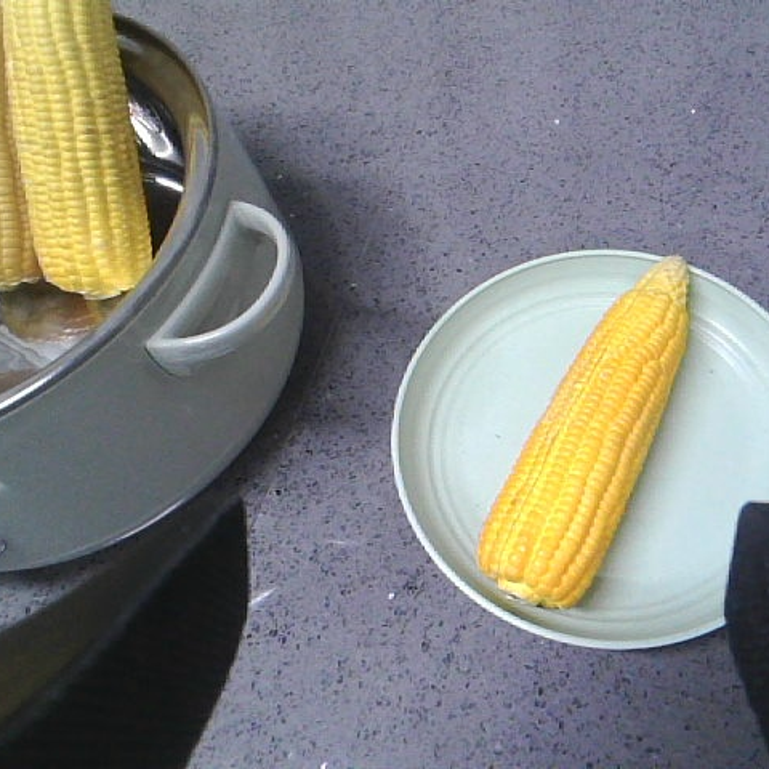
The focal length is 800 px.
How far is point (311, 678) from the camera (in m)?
0.345
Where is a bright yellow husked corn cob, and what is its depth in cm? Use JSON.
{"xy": [556, 511], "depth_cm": 32.3}
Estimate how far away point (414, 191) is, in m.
0.484
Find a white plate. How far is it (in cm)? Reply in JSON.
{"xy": [745, 436], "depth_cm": 37.2}
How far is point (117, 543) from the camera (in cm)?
36.8
